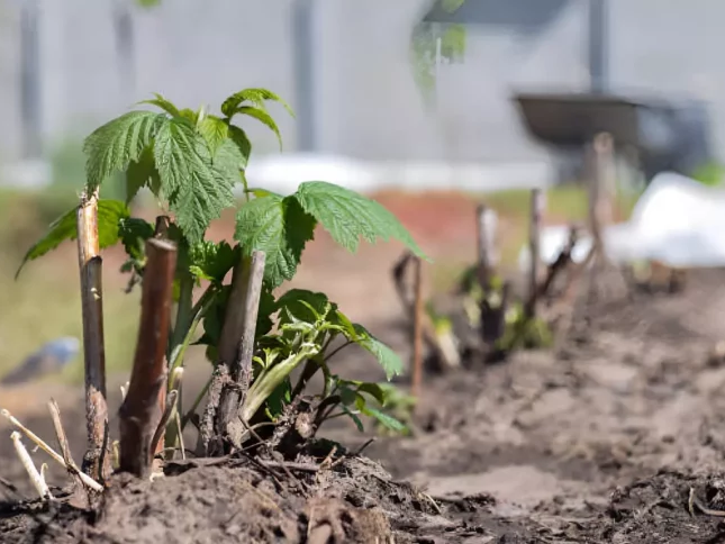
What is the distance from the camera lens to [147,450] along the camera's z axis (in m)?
1.89

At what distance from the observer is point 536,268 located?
540cm

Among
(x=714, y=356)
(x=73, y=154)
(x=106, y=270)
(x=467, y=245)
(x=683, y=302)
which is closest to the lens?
(x=714, y=356)

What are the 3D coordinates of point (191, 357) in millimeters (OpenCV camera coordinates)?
(-1087, 547, 6132)

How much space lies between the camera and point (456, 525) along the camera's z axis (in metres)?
2.15

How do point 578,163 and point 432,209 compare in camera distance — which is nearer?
point 432,209

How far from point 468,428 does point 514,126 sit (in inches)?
472

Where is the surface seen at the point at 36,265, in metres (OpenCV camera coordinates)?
(-3.10, -0.06, 9.17)

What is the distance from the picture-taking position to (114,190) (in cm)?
1015

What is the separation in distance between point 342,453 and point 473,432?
5.96 ft

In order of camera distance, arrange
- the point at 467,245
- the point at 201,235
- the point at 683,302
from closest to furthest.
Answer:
the point at 201,235
the point at 683,302
the point at 467,245

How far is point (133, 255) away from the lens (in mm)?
2214

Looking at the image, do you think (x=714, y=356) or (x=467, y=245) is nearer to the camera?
(x=714, y=356)

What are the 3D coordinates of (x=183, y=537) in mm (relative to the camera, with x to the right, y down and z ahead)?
(-322, 479, 1737)

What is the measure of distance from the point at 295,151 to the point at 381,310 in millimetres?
7799

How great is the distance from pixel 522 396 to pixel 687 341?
1977 mm

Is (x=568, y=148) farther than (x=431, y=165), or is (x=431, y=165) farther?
(x=431, y=165)

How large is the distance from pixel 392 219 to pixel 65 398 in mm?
3181

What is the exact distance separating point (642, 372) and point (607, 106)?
5.86m

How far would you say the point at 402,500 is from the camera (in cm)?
220

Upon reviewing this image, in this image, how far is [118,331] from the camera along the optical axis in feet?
21.2

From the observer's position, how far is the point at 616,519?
2324mm

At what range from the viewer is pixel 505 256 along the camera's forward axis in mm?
9694
